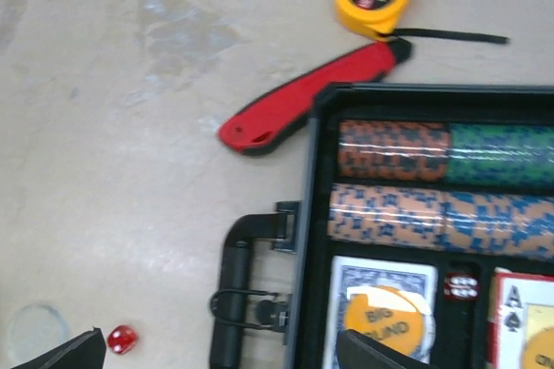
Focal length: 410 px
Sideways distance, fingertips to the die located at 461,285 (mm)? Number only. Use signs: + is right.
156
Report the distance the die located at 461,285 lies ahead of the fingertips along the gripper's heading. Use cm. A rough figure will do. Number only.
9
